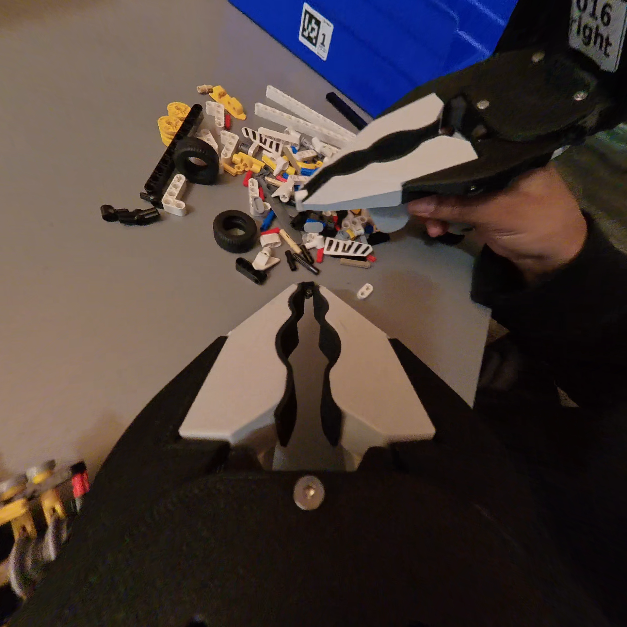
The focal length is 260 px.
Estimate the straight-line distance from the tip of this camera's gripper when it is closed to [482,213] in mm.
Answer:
123

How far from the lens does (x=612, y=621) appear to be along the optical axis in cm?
12.5

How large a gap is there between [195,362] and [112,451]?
3.0cm

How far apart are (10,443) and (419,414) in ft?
0.592

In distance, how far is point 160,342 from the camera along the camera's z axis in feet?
0.513

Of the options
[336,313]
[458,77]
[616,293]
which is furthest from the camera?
[616,293]

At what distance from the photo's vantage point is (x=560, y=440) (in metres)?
0.187

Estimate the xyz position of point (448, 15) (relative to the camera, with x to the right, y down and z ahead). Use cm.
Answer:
(10.9, -24.0, 21.2)

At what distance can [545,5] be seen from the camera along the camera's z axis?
1.228 m

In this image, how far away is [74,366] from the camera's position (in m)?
0.140

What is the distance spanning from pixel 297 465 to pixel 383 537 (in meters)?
0.120

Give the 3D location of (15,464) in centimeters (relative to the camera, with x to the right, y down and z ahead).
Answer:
(-13.6, 6.9, 12.0)

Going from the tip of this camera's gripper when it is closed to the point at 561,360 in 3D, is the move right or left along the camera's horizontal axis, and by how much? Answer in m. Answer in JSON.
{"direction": "right", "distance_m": 0.214}

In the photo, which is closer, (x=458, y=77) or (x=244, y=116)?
(x=458, y=77)

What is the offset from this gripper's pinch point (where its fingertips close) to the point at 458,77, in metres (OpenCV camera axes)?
(0.091, -0.134, 0.012)

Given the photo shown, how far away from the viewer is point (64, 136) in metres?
0.190

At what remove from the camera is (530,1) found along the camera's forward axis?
1275 millimetres

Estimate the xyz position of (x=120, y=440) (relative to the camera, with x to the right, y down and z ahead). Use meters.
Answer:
(-0.046, 0.030, 0.063)

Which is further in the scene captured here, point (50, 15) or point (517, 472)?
point (50, 15)

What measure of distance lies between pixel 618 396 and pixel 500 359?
106 millimetres

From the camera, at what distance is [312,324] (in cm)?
18.8

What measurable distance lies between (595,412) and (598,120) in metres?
0.185

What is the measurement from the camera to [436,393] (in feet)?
0.246

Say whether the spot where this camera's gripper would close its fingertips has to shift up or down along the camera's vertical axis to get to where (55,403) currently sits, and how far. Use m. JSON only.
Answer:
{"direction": "down", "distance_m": 0.060}

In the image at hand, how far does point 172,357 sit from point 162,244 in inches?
3.14

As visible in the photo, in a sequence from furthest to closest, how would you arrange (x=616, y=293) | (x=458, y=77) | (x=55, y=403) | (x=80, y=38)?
1. (x=80, y=38)
2. (x=616, y=293)
3. (x=458, y=77)
4. (x=55, y=403)

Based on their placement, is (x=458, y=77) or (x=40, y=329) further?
(x=458, y=77)
